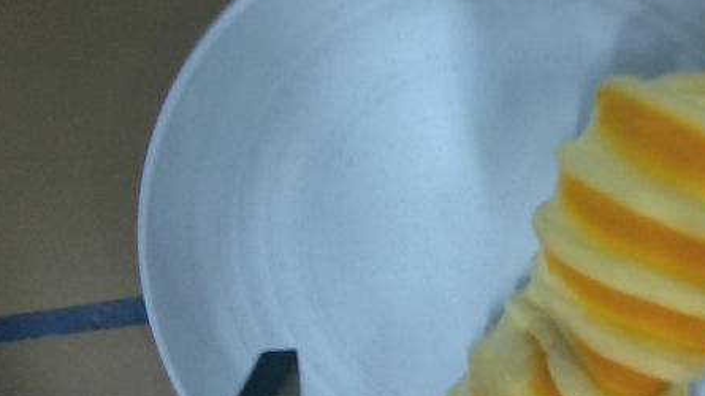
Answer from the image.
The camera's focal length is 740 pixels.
Prompt: The plate located at x=362, y=125 right of the gripper? (Y/N)
Response: N

Prompt: If the hand keeps moving straight where it points, how far until the fingertips are level with the plate located at x=362, y=125, in metres? Just the number.
Response: 0.062

